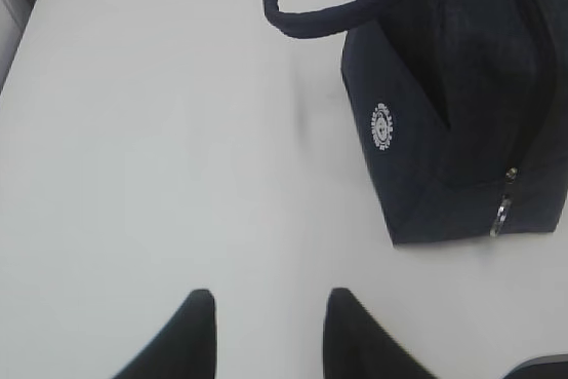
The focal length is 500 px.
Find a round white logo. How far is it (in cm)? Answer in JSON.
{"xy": [380, 120], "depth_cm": 38.4}
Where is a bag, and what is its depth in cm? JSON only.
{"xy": [465, 57], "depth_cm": 27.0}
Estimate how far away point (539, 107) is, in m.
0.28
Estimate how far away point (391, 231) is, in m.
0.39
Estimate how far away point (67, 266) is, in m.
0.43
